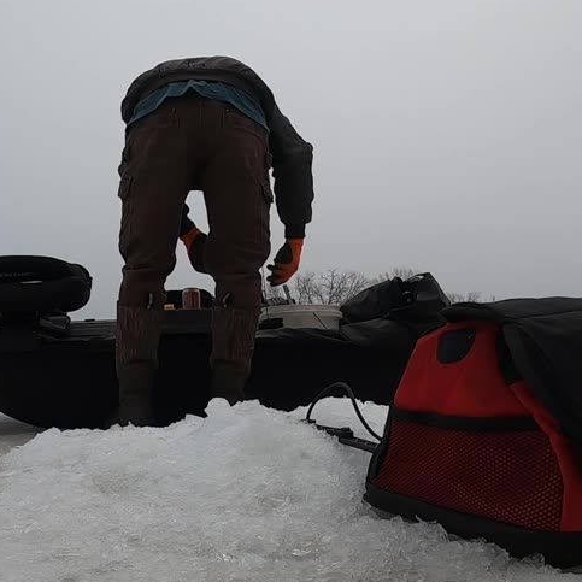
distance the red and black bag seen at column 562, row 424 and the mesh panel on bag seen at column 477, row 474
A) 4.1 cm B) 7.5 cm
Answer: B
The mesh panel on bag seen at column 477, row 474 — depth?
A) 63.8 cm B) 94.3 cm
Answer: A
